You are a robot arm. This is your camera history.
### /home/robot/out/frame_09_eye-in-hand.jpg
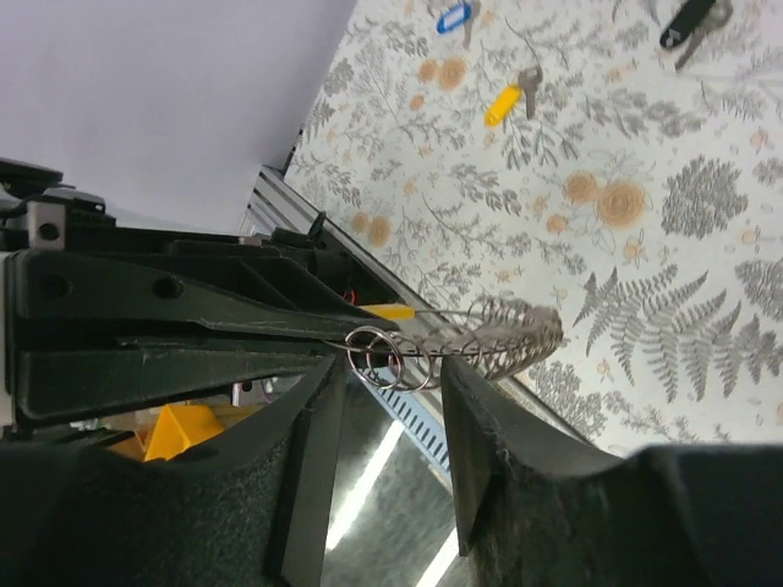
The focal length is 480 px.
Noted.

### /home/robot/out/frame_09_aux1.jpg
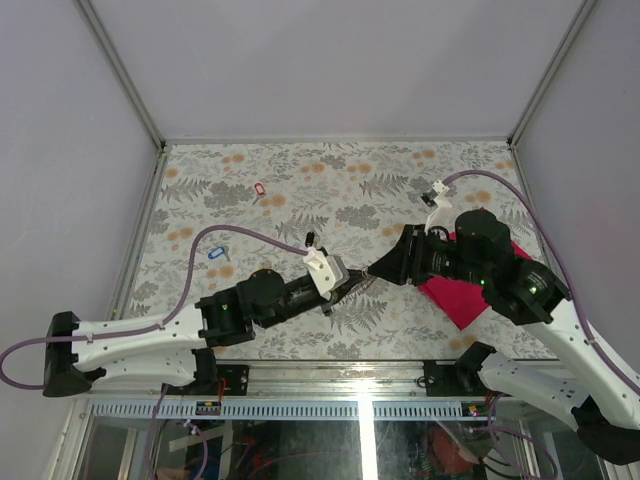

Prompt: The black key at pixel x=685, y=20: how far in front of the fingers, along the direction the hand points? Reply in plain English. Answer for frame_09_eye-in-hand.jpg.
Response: For the fingertips to be even with the black key at pixel x=685, y=20, the arm must advance 33.2 cm.

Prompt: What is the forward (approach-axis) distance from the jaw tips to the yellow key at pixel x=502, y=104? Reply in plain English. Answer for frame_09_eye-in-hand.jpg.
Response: The along-axis distance from the fingertips to the yellow key at pixel x=502, y=104 works out to 39.1 cm.

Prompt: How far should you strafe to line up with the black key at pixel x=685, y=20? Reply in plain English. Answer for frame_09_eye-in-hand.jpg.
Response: The horizontal offset in the image from the tool tip to the black key at pixel x=685, y=20 is 23.0 cm to the right.

